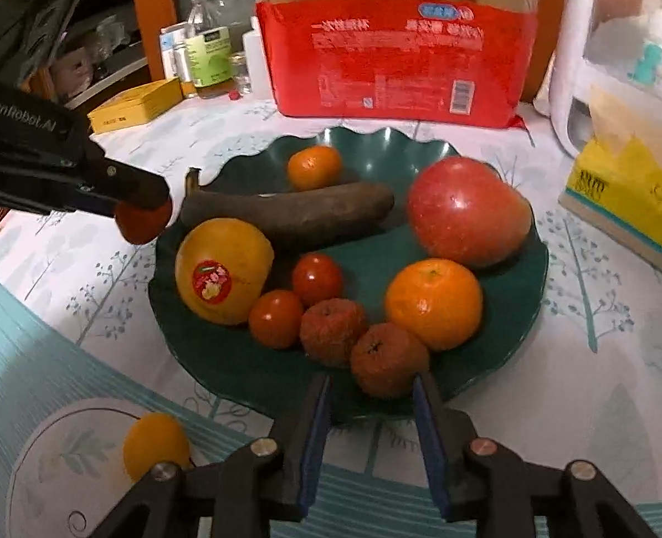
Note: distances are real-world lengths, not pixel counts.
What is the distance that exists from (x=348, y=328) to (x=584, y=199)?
8.75 inches

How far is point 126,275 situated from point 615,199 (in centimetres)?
38.0

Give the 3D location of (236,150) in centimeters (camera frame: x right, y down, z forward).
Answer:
(-10.3, -12.6, 33.6)

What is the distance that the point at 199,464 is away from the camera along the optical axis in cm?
13.4

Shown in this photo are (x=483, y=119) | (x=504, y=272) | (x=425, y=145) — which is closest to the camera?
(x=504, y=272)

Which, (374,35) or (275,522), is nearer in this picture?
(275,522)

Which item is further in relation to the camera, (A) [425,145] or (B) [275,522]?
(A) [425,145]

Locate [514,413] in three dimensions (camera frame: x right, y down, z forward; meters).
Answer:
(0.087, 0.069, 0.134)

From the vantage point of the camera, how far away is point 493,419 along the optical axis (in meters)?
0.13

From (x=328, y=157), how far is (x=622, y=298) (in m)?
0.23

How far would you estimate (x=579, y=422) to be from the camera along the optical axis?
0.12 metres

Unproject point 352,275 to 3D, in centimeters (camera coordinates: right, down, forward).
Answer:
(1.2, 0.4, 19.4)

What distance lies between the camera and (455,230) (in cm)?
15.3

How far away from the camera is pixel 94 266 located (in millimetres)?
240

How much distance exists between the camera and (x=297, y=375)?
14.8cm

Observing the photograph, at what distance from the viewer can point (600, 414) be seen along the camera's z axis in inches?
4.81

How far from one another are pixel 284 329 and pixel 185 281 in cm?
5.5

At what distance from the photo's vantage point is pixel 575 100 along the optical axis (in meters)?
0.24

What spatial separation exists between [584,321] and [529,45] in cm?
28.2

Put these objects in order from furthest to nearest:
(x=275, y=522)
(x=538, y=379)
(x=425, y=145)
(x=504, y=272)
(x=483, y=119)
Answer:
(x=483, y=119) → (x=425, y=145) → (x=504, y=272) → (x=538, y=379) → (x=275, y=522)

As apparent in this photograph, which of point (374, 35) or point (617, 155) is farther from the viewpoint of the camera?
point (374, 35)

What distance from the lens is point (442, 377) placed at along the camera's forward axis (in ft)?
0.44

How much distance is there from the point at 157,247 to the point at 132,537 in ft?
0.60
